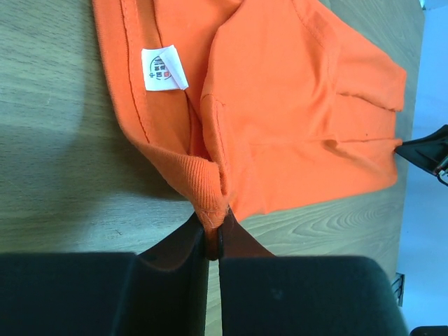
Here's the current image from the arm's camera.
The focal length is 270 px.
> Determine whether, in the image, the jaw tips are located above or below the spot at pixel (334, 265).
Above
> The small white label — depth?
17.4 centimetres
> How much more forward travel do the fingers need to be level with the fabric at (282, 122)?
12.5 centimetres
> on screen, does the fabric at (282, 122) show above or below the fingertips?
Above
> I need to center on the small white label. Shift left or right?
Left
